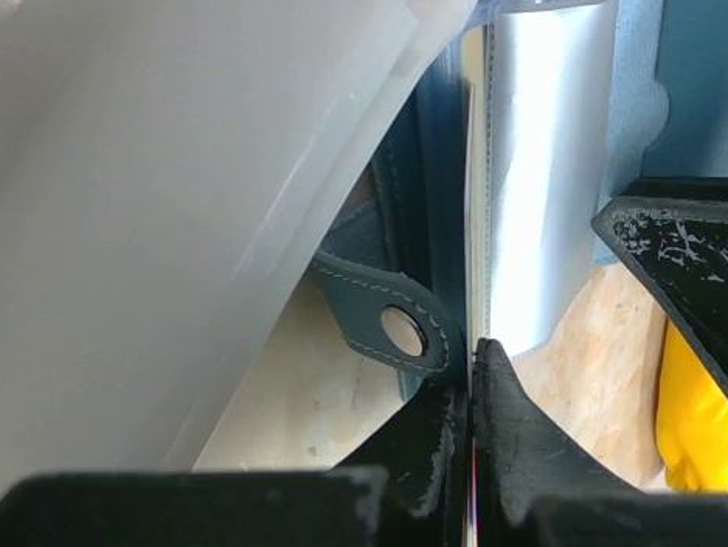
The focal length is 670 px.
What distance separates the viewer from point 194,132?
109 mm

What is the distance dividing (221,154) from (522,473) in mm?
68

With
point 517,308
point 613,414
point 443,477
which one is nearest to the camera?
point 443,477

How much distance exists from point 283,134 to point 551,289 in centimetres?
9.2

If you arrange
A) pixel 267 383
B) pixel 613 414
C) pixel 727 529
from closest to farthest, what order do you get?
pixel 727 529, pixel 267 383, pixel 613 414

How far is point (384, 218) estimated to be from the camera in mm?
149

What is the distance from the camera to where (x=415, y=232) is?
0.15 meters

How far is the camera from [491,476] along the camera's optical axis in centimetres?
7.8

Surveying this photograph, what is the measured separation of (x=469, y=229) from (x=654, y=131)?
0.09 m

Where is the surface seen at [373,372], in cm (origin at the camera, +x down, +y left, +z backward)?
(2.3, -0.3, -16.0)

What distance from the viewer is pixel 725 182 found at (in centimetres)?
17.6

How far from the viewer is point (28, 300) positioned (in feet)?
0.33

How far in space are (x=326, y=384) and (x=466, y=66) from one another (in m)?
0.07

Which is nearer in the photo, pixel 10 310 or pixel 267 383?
pixel 10 310

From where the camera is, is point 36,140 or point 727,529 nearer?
point 727,529

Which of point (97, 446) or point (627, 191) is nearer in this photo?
point (97, 446)

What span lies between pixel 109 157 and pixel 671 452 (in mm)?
329

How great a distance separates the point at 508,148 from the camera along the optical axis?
147 millimetres

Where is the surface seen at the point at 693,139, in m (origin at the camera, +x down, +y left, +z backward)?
(-0.041, -0.101, -0.192)

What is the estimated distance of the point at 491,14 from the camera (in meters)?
0.13

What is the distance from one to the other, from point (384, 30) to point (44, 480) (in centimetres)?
10.0

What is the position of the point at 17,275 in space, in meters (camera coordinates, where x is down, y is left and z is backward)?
(0.000, 0.046, -0.099)

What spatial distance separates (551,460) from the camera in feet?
0.27
